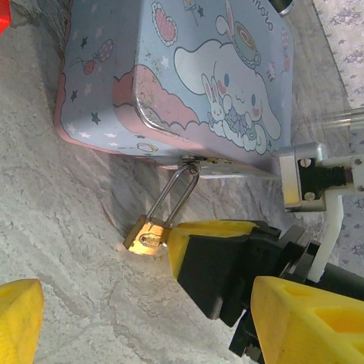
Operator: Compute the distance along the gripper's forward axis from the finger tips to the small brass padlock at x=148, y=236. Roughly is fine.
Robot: around 0.10 metres
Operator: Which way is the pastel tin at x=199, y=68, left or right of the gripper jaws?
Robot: right
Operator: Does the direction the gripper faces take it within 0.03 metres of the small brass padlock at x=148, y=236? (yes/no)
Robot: no
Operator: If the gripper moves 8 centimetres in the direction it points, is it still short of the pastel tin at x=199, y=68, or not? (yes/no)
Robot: yes
